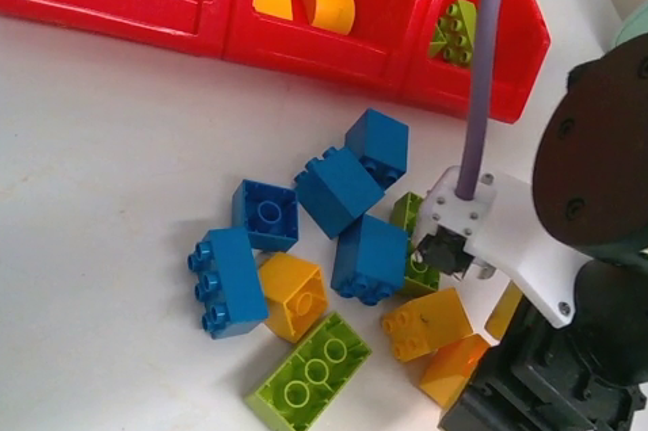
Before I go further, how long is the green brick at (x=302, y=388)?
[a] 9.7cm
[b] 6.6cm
[b] 6.6cm
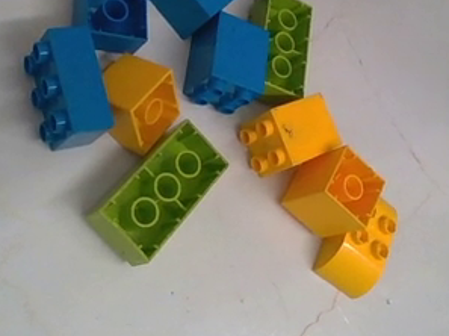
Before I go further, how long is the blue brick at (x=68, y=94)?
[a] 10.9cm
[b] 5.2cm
[b] 5.2cm
